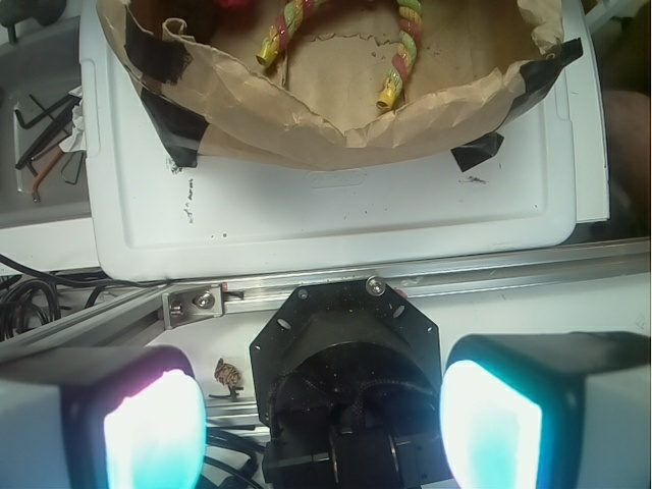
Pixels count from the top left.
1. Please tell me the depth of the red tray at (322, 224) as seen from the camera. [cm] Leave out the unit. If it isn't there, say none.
none
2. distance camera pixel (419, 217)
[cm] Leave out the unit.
29.5
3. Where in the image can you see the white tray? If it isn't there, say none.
(337, 214)
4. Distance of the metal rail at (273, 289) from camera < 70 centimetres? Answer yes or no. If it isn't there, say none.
Yes
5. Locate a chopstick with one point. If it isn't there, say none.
none
